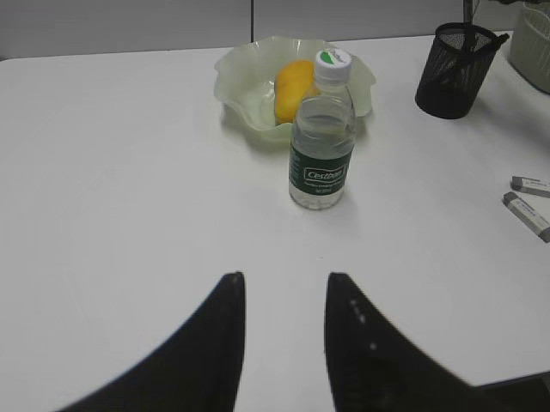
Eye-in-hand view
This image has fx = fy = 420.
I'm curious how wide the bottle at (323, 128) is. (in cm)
About 5.7 cm
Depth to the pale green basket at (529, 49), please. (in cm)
About 64.1 cm
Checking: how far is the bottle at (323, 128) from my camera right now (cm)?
About 39.0 cm
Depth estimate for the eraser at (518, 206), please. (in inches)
About 18.4 in
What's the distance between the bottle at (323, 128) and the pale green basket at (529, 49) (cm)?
About 44.9 cm
